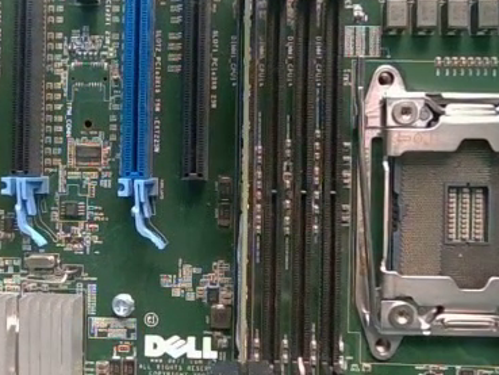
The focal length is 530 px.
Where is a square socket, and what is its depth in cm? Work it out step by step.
Pixel: (465, 202)
Opposite edges: (466, 336), (470, 94)
Apparent size = sqrt((470 - 466)**2 + (336 - 94)**2) = 242 px
Actual size ~ 8.4 cm
Depth = focal length * actual size / apparent size = 530 * 8.4 / 242 = 18.4 cm
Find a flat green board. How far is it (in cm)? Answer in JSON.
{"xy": [192, 289], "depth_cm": 19.4}
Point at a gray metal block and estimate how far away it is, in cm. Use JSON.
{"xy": [16, 348], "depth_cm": 18.9}
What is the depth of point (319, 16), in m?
0.190
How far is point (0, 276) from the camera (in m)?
0.198
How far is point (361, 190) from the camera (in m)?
0.187
